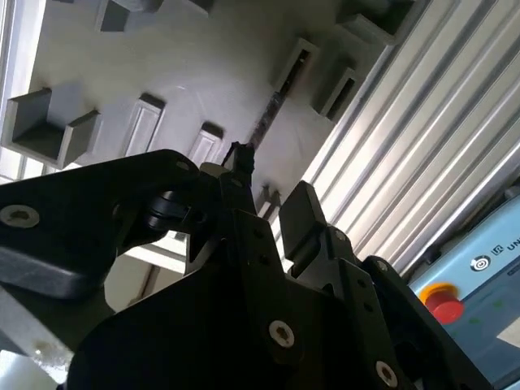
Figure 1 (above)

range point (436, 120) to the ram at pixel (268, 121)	13 cm
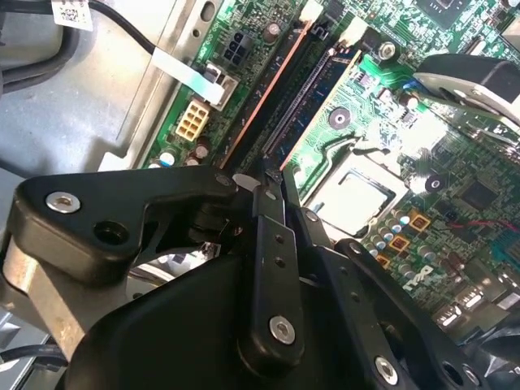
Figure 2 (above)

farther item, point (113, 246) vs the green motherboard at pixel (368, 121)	the green motherboard at pixel (368, 121)
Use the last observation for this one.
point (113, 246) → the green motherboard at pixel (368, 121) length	15 cm
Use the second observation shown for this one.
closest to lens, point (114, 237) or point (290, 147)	point (114, 237)
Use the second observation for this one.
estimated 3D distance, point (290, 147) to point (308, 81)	3 cm
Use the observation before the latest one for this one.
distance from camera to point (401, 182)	28 cm
